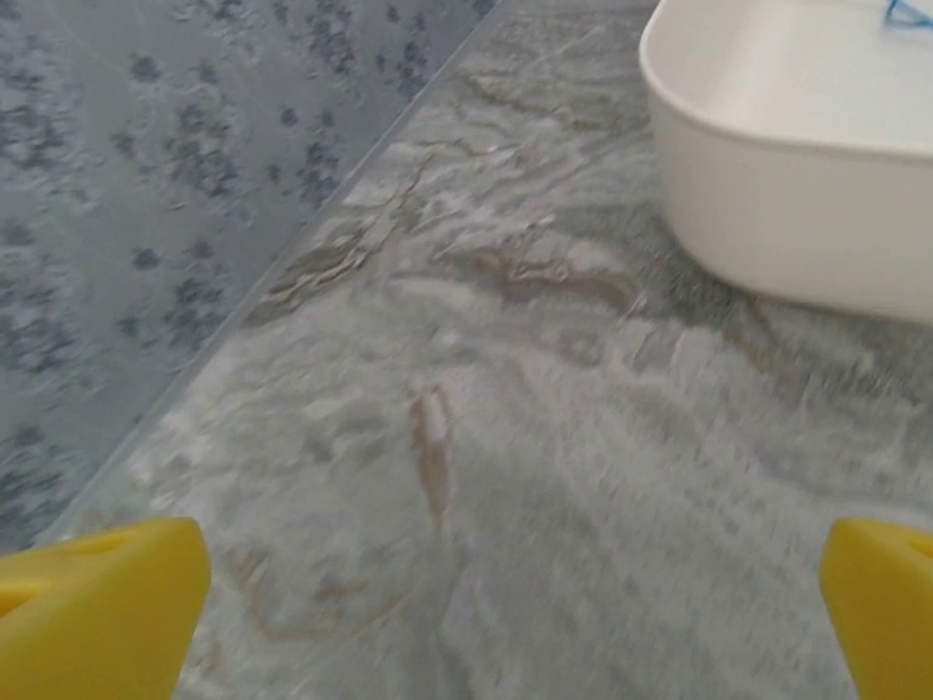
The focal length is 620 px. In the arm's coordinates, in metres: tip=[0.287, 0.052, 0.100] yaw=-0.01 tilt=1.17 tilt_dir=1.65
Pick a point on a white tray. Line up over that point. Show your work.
White tray: at (769, 70)
Going straight down, the gripper lands at: (577, 677)
Gap right in the picture ≈ 0.109 m
Gap up in the picture ≈ 0.243 m
Picture right, in the arm's axes = (cos(yaw), sin(yaw)) = (cos(-0.01), sin(-0.01)) = (1.000, -0.010)
Picture up, in the arm's axes = (-sin(yaw), cos(yaw)) = (0.010, 1.000)
Move = gap right × picture right + gap up × picture up = 0.109 × (1.000, -0.010) + 0.243 × (0.010, 1.000) = (0.111, 0.242) m
Target = tip + move = (0.287, 0.052) + (0.111, 0.242) = (0.398, 0.294) m
Distance to move = √(0.111² + 0.242²) = 0.266 m
Lined up already (within 0.02 m)? 0.266 ≥ 0.02, so no
